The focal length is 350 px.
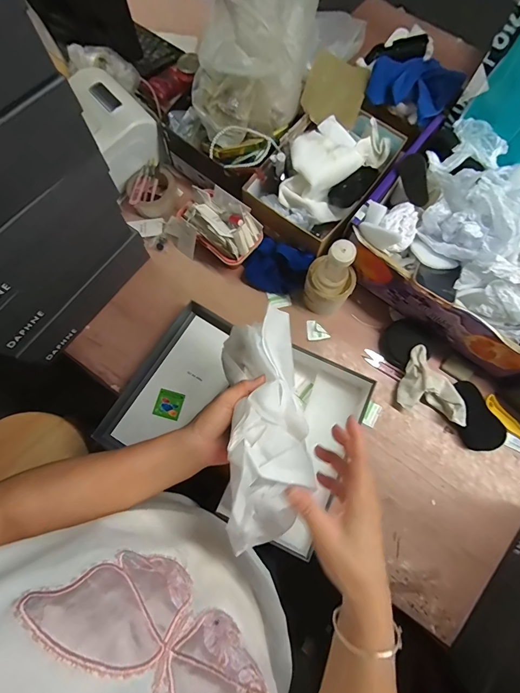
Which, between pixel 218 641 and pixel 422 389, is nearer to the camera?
pixel 218 641

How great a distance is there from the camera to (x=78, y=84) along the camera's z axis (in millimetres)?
665

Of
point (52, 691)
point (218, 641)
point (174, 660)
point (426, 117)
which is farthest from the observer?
point (426, 117)

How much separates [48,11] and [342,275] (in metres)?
0.882

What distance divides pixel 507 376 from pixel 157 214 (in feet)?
2.471

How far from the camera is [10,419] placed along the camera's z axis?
28.63 inches

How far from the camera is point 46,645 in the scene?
0.196 metres

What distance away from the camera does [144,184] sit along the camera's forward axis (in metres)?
0.734

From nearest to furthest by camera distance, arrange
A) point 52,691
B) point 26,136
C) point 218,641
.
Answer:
1. point 52,691
2. point 218,641
3. point 26,136

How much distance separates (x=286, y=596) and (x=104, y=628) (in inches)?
25.60

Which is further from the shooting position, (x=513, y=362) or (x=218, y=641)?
(x=513, y=362)

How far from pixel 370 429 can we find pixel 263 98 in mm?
617

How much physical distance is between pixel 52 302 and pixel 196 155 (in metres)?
0.598

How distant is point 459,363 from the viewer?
68.7 centimetres

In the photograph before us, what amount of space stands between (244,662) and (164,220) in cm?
73.2

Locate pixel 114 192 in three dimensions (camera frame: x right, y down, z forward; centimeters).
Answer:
(-22.0, -23.2, 52.4)

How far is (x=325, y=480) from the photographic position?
1.314ft

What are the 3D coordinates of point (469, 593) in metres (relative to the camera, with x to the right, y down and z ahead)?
(0.348, 0.411, 0.578)

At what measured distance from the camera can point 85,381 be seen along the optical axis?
1.785m

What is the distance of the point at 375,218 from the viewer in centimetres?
58.1

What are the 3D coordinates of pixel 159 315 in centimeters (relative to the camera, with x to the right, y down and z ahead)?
(-20.7, -6.4, 71.9)

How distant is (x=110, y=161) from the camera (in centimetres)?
65.6

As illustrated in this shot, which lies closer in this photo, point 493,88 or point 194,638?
point 194,638
